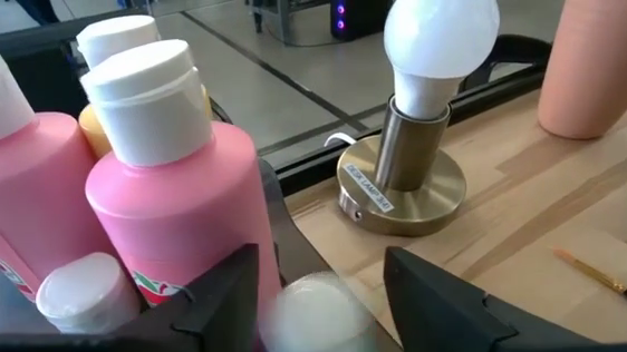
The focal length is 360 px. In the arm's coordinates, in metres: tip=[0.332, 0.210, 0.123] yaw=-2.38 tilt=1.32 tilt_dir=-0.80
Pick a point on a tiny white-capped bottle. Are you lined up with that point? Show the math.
Tiny white-capped bottle: pixel (85, 292)
Going straight down, the gripper lands at: (320, 280)
Error right in the picture: about -0.071 m
Error up in the picture: about -0.007 m
Picture right, in the arm's axes = (cos(yaw), sin(yaw)) = (cos(-2.38), sin(-2.38)) = (-0.724, -0.690)
Picture up, in the arm's axes = (-sin(yaw), cos(yaw)) = (0.690, -0.724)
Move = error right * picture right + error up * picture up = -0.071 * (-0.724, -0.690) + (-0.007) * (0.690, -0.724) = (0.047, 0.054) m
Target = tip + move = (0.332, 0.210) + (0.047, 0.054) = (0.379, 0.264) m
Distance to move = sqrt(0.047^2 + 0.054^2) = 0.072 m
Lined up (within 0.02 m)? 0.072 >= 0.02, so no
